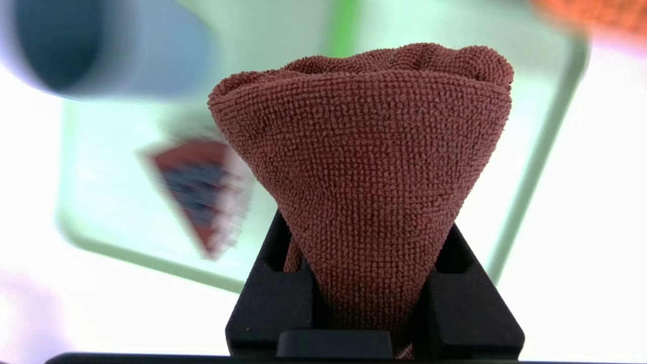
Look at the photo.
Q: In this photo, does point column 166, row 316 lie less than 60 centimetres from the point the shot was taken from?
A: yes
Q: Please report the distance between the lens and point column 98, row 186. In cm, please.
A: About 28.8 centimetres from the camera.
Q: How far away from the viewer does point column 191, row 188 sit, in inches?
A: I'd estimate 8.9 inches.
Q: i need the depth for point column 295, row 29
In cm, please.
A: Around 24.3 centimetres.
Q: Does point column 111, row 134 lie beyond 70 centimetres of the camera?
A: no
